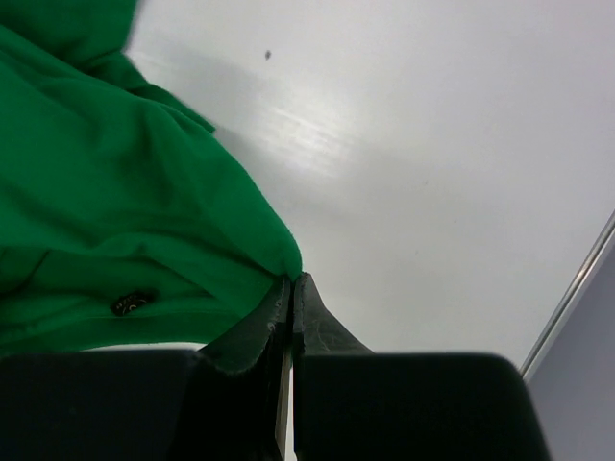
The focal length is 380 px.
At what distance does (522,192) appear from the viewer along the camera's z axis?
0.981 feet

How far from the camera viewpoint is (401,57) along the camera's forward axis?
0.249 meters

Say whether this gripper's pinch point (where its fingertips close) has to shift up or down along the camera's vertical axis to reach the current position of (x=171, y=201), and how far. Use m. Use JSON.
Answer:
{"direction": "up", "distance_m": 0.036}

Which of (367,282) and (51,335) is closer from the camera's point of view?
(51,335)

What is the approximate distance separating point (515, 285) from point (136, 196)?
0.303 metres

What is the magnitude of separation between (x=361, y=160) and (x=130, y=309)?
171 millimetres

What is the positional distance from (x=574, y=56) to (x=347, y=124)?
0.178 meters

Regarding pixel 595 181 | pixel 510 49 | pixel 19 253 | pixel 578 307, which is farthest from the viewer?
pixel 578 307

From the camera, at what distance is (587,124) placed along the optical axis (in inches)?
11.54

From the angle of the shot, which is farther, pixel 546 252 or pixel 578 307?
pixel 578 307

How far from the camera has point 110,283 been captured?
0.645 ft

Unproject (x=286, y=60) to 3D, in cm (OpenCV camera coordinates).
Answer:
(-1.4, -10.8, 23.5)

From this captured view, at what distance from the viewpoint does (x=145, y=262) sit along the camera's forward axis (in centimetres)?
19.6

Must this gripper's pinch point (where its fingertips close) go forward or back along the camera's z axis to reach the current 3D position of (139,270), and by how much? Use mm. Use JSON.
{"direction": "forward", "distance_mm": 47}

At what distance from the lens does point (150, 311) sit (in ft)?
0.639

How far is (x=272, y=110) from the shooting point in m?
0.242

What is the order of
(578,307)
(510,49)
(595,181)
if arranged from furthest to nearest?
1. (578,307)
2. (595,181)
3. (510,49)

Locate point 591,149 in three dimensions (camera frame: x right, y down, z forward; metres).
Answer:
(0.226, -0.067, 0.300)

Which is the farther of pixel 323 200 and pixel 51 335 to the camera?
pixel 323 200

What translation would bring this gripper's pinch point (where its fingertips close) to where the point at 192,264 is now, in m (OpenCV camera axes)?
(-0.052, -0.004, 0.035)

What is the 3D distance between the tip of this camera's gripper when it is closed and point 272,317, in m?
0.050

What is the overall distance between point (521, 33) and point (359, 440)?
314 millimetres

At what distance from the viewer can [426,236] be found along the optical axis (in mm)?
292

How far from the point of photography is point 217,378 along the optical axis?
0.041 metres

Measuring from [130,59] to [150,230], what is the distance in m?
0.105

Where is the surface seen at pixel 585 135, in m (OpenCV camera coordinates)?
(0.218, -0.077, 0.296)

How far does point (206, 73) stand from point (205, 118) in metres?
0.026
